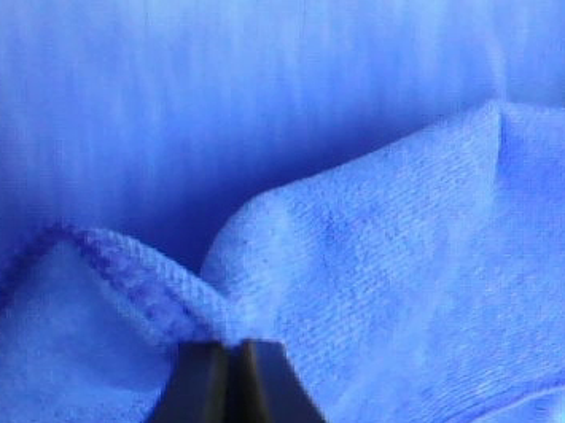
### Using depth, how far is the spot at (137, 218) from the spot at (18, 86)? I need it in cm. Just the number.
5.3

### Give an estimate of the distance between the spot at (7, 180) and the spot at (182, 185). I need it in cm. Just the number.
5.5

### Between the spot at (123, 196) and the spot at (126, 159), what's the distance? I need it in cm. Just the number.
1.2

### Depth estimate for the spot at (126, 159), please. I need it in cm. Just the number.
24.0

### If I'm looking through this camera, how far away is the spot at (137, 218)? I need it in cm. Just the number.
23.9

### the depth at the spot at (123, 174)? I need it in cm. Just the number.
23.9

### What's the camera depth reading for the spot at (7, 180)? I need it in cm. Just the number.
22.0

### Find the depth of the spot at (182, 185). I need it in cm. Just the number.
24.9

